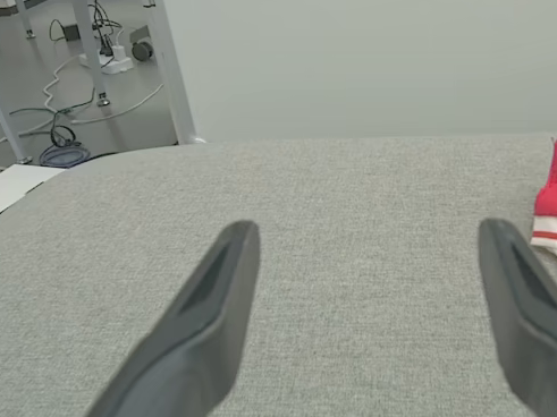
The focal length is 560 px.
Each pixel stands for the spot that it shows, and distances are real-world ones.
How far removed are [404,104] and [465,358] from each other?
500 mm

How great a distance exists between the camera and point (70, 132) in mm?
1541

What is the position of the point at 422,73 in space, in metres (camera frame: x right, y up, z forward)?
(0.178, 0.168, 0.666)

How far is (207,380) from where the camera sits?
80 mm

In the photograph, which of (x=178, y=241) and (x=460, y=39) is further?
(x=460, y=39)

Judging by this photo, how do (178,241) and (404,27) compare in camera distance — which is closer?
(178,241)

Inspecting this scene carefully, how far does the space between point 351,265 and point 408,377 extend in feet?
0.271

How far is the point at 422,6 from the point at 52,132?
3.892 feet

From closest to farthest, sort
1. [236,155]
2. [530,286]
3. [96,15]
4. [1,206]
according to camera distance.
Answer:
[530,286] → [236,155] → [1,206] → [96,15]

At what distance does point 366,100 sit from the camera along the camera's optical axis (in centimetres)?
70.4

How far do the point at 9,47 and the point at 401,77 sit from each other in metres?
2.252

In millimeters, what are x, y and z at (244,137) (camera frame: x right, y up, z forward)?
(-46, 100, 781)

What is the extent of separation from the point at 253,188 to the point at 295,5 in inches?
13.52

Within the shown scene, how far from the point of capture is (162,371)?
0.242 feet

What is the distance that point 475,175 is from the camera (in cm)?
37.4

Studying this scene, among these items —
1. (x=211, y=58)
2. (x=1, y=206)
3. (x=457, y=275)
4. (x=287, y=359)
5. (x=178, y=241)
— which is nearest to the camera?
(x=287, y=359)

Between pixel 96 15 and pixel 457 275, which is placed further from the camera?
pixel 96 15

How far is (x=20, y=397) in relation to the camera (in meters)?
0.278

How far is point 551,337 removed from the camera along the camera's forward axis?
0.243 feet

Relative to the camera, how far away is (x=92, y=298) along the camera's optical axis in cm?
33.2

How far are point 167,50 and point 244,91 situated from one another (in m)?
0.110

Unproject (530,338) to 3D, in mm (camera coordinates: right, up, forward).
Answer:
(36, -19, 76)

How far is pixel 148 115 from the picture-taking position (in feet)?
5.360
